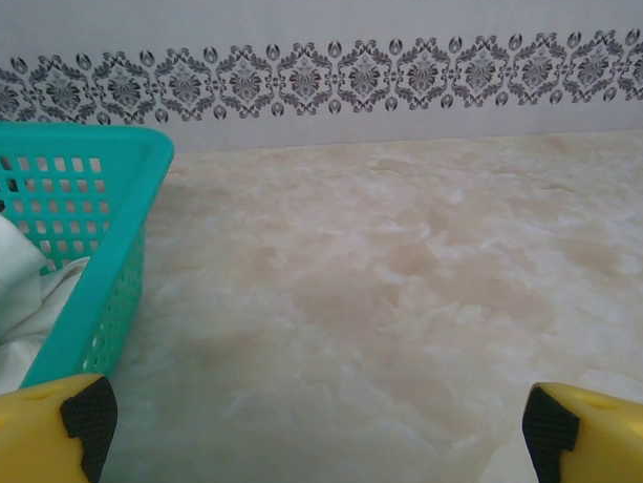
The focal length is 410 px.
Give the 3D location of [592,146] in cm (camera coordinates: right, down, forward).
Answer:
(28.9, -10.1, 44.2)

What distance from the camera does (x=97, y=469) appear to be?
0.09 metres

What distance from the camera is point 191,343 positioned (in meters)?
0.25

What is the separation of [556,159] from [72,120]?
19.61 inches

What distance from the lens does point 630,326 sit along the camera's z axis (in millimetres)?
253

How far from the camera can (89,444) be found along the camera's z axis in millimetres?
85

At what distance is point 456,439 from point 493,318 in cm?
8.7

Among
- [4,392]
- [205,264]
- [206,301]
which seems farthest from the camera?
[205,264]

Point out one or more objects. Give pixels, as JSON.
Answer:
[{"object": "basket", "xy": [114, 204]}]

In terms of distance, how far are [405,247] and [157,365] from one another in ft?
0.63

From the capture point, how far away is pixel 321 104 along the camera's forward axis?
0.43 metres

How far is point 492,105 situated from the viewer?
0.45 m

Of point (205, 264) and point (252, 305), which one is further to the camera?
point (205, 264)

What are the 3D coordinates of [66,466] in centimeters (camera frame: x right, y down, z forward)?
(-4.9, 4.4, 7.8)

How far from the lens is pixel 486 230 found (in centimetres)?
33.2

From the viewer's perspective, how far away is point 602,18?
0.40 meters

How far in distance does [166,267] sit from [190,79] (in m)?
0.21

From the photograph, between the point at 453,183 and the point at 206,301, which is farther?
the point at 453,183
